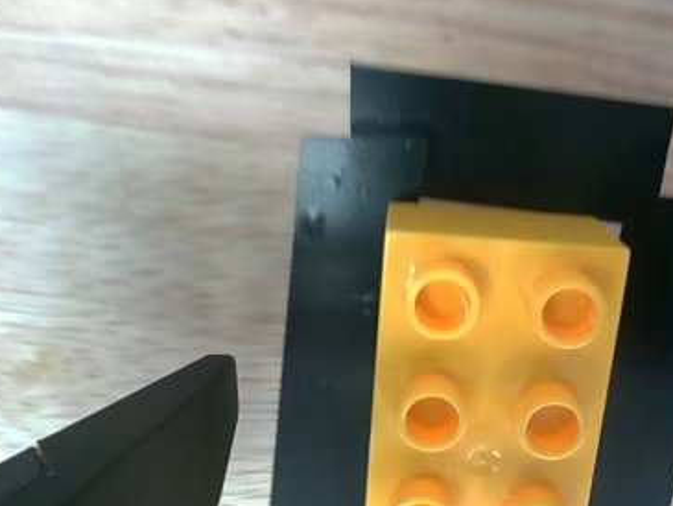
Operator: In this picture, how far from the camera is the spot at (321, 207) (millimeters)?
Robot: 120 mm
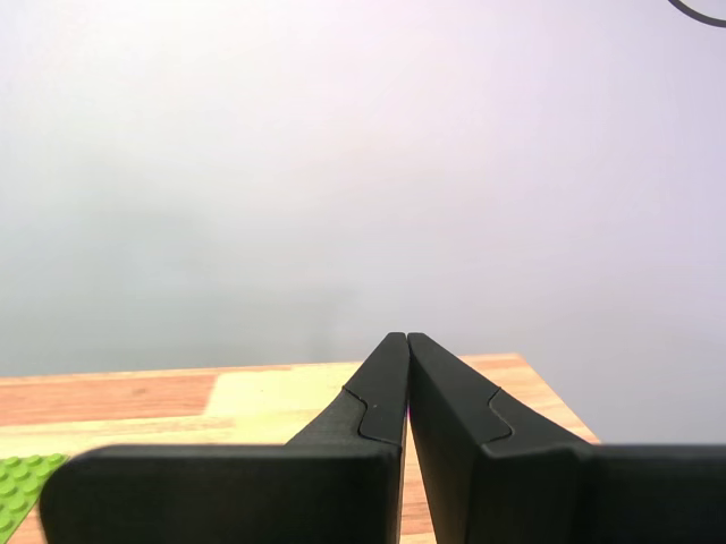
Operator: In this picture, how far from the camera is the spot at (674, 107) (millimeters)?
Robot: 1004 mm
